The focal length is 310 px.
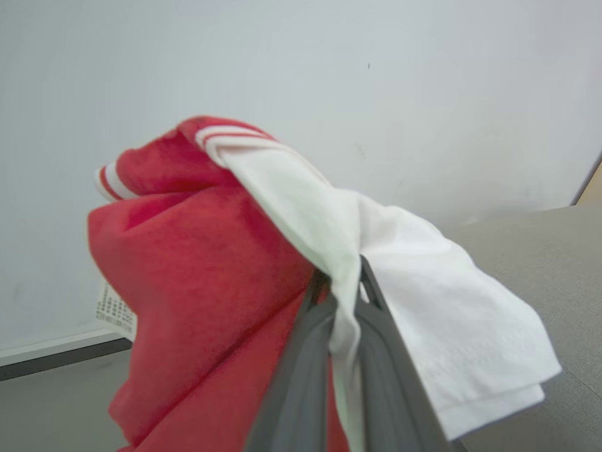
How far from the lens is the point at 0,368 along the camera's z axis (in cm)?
56.4

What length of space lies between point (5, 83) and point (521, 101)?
109.9cm

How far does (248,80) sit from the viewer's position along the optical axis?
521 millimetres

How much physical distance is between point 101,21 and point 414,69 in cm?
55.1

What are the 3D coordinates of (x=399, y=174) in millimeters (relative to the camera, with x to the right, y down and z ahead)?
(253, -134, 771)

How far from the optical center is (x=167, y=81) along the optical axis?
18.74 inches

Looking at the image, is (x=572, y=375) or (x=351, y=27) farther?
(x=351, y=27)

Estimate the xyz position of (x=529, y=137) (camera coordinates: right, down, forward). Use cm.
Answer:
(74.8, -29.5, 92.4)

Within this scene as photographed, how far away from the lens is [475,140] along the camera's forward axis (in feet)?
2.72

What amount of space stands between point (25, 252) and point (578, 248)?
97.2 centimetres

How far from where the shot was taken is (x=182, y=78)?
0.48 metres

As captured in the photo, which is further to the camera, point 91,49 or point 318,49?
point 318,49

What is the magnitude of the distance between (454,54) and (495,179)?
19.33 inches

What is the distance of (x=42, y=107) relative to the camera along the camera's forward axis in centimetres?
43.1

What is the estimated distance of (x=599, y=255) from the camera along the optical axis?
0.51m

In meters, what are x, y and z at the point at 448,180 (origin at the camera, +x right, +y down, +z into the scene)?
(0.436, -0.136, 0.866)

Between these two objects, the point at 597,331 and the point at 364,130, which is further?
the point at 364,130

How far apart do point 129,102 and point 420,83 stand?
564 mm

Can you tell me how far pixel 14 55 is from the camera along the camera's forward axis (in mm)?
395

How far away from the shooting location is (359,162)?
69.9cm

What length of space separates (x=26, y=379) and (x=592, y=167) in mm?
2044

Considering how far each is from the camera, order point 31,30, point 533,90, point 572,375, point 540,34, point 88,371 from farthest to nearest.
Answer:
point 533,90, point 540,34, point 88,371, point 31,30, point 572,375

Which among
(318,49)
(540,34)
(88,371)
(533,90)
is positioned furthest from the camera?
(533,90)
